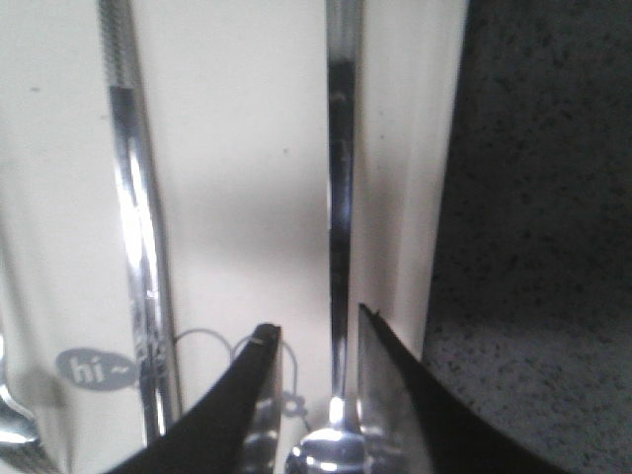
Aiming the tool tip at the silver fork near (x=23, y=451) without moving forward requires four inches to the left and three inches down.
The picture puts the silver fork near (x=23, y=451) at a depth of seven inches.
